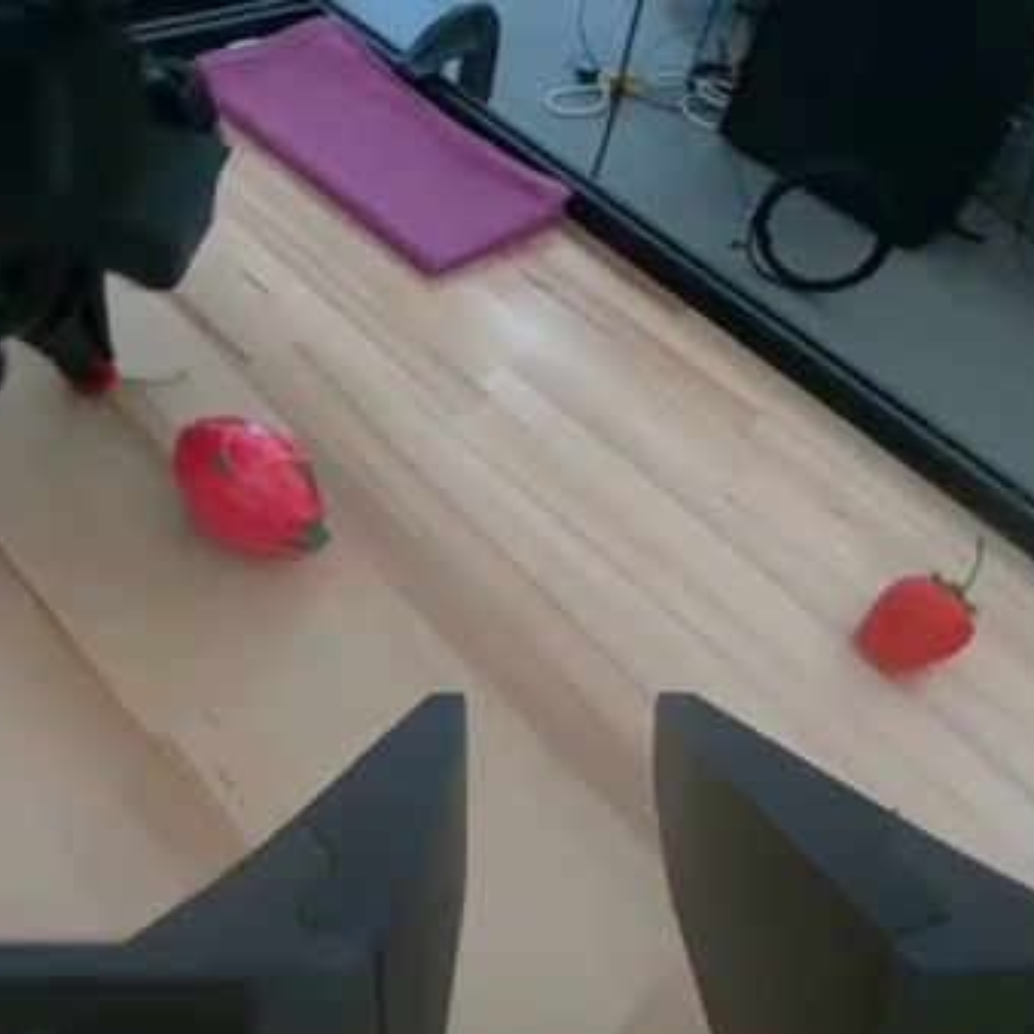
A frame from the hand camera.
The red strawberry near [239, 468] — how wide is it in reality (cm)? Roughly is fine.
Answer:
roughly 5 centimeters
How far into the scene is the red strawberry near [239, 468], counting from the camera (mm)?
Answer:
roughly 378 millimeters
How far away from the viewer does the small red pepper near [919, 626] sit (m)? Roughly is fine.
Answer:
roughly 0.42 meters
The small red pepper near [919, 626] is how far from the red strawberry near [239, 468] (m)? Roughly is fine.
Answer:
roughly 0.29 meters
